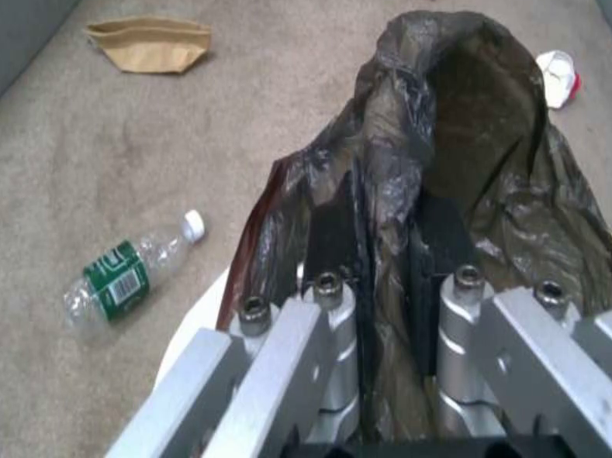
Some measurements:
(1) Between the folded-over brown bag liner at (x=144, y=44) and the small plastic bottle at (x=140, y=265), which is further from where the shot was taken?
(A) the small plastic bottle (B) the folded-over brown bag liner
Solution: (B)
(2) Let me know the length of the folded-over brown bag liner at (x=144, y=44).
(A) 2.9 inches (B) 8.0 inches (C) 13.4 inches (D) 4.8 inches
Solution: (B)
